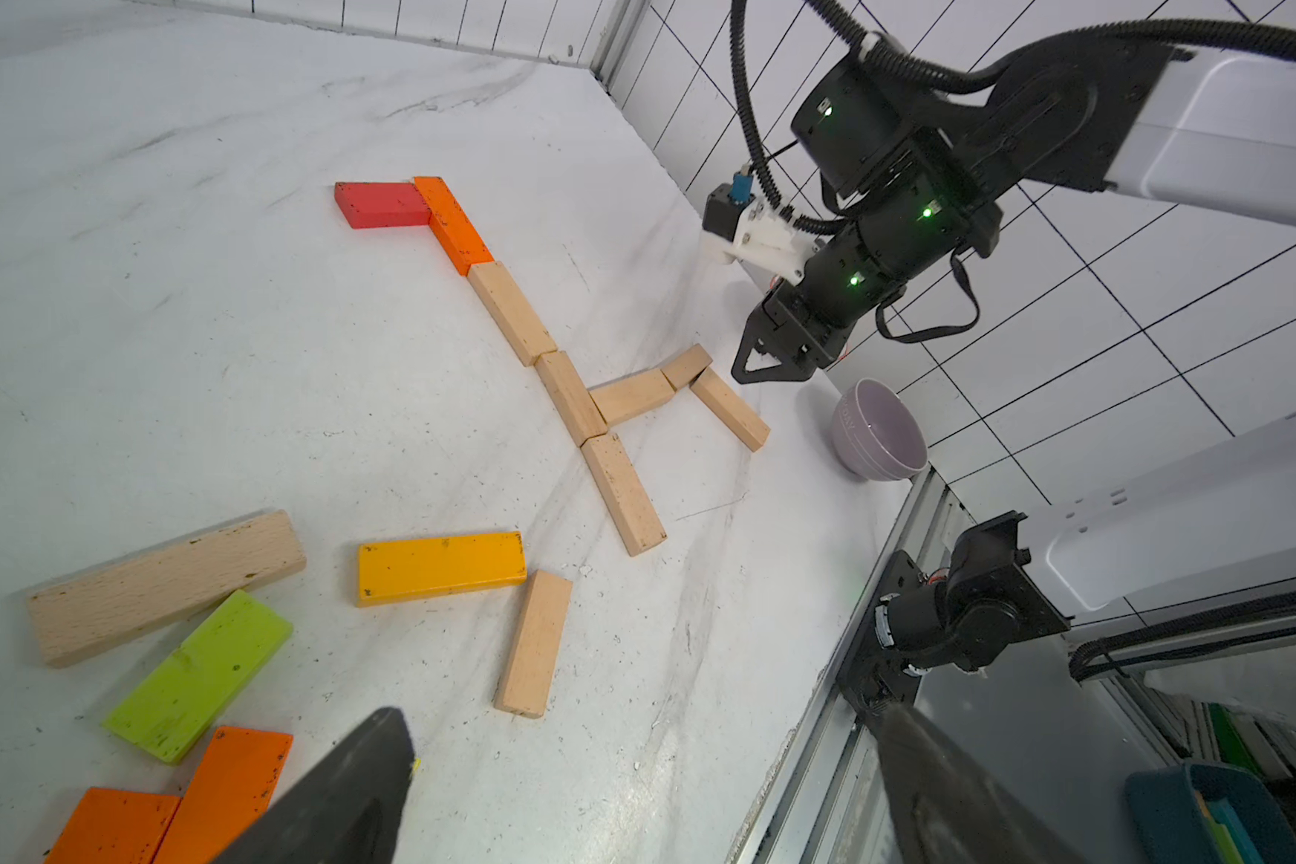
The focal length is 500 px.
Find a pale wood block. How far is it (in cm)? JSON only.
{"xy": [526, 680], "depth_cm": 27.9}
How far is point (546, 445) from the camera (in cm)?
37.6
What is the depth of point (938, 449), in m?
0.681
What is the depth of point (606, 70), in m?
0.753
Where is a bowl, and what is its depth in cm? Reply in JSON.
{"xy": [887, 454], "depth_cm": 52.0}
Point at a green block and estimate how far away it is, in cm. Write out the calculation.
Pixel: (194, 683)
Opposite edges: (172, 652), (228, 702)
Apparent span = sqrt((228 - 172)**2 + (702 - 652)**2) = 75 px
Actual span ~ 3.1 cm
Depth = focal length * actual span / apparent span = 500 * 3.1 / 75 = 20.7 cm
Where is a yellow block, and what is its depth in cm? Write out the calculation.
Pixel: (412, 568)
Opposite edges: (359, 575), (524, 558)
Apparent span = sqrt((524 - 359)**2 + (575 - 558)**2) = 166 px
Actual span ~ 8.9 cm
Depth = focal length * actual span / apparent span = 500 * 8.9 / 166 = 26.8 cm
